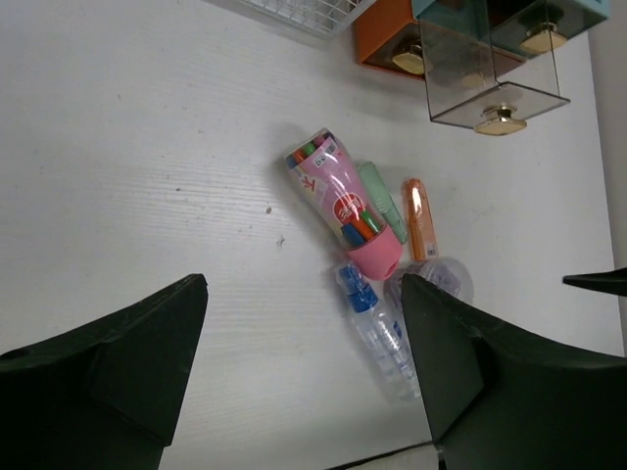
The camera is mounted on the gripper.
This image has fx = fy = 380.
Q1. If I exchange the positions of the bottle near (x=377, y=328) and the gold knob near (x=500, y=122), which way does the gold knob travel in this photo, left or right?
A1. left

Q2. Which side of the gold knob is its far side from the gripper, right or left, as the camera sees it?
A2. right

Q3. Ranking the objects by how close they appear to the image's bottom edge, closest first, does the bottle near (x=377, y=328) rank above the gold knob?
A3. yes

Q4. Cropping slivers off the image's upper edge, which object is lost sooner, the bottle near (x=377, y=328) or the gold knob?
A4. the gold knob

